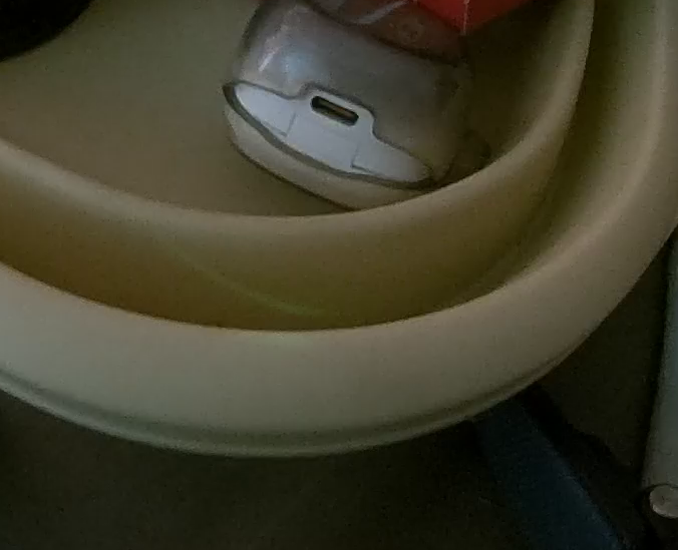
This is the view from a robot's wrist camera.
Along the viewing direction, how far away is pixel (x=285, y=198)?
Its depth is about 114 mm.
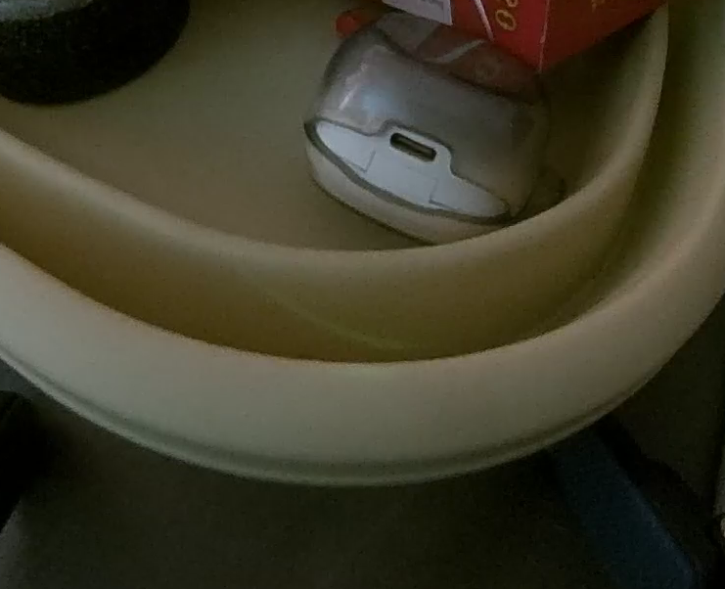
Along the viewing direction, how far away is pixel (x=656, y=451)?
Its depth is about 112 mm.
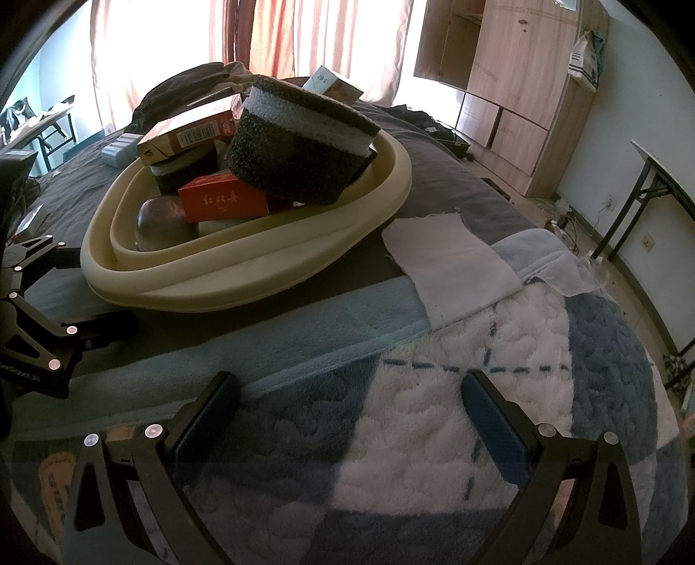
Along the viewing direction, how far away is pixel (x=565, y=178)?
Its depth is about 1272 mm.
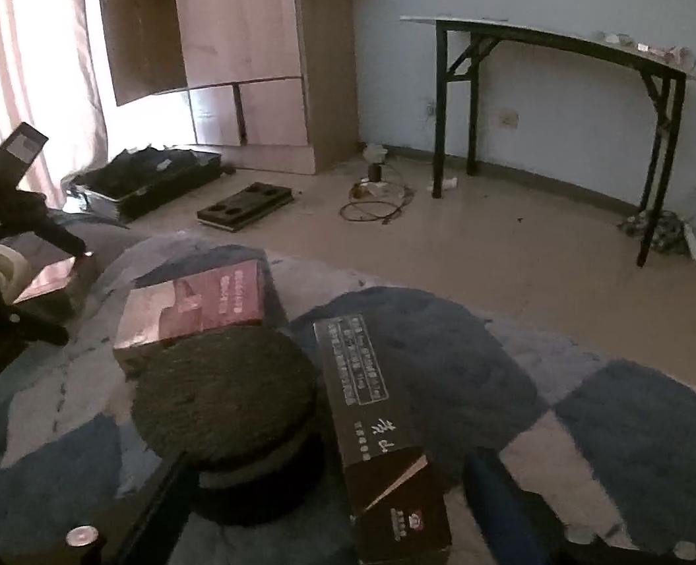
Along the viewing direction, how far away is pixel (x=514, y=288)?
Its depth is about 1152 mm.
